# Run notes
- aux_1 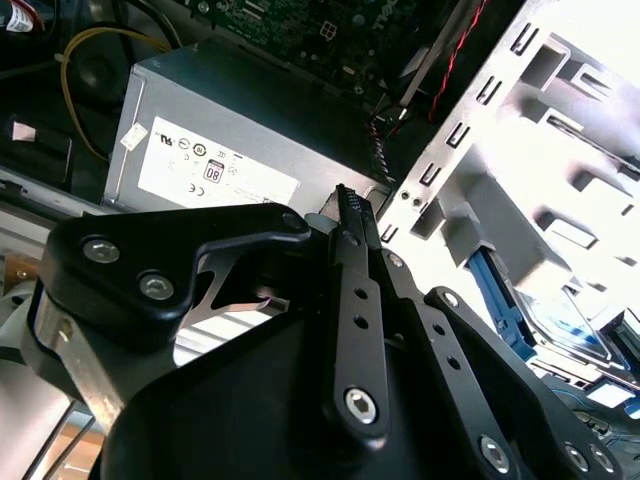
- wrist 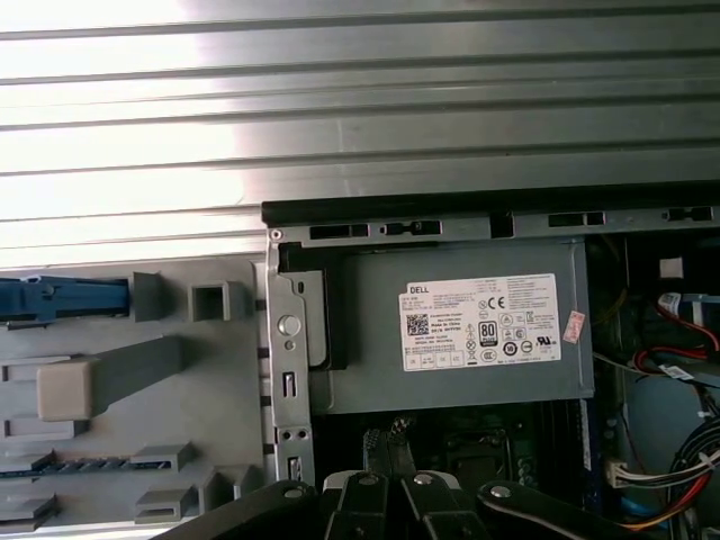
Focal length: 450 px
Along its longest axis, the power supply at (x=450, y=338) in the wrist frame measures 0.137 meters.
